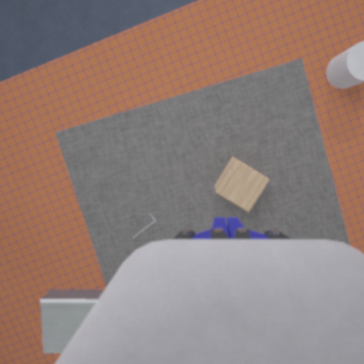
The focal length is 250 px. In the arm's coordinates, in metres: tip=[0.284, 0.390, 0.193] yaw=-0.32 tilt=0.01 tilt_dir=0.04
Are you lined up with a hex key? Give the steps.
Hex key: at (146, 225)
Spot straight below the gripper: (217, 190)
Gap right in the picture: about -0.084 m
Gap up in the picture: about -0.051 m
Picture right, in the arm's axes = (cos(yaw), sin(yaw)) = (cos(-0.32), sin(-0.32)) = (0.949, -0.315)
Picture up, in the arm's axes = (-sin(yaw), cos(yaw)) = (0.315, 0.949)
Move = gap right * picture right + gap up * picture up = -0.084 * (0.949, -0.315) + (-0.051) * (0.315, 0.949) = (-0.096, -0.022) m
Target = tip + move = (0.284, 0.390) + (-0.096, -0.022) = (0.188, 0.368) m
Length of the move = sqrt((-0.096)^2 + (-0.022)^2) = 0.098 m
Lined up (within 0.02 m)? 0.098 >= 0.02, so no
